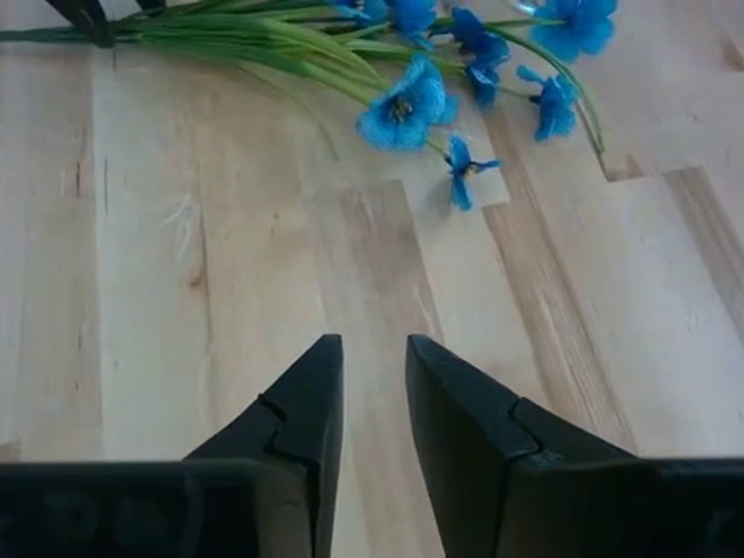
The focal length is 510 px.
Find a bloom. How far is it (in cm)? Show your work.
Location: (417, 106)
Edges: (379, 147), (441, 78)
Span in the image = sqrt((441 - 379)^2 + (147 - 78)^2) = 93 px
True span: about 3.4 cm
Depth = focal length * true span / span in the image = 510 * 3.4 / 93 = 18.6 cm
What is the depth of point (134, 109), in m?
0.235
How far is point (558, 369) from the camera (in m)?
0.191
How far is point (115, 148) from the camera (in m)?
0.228
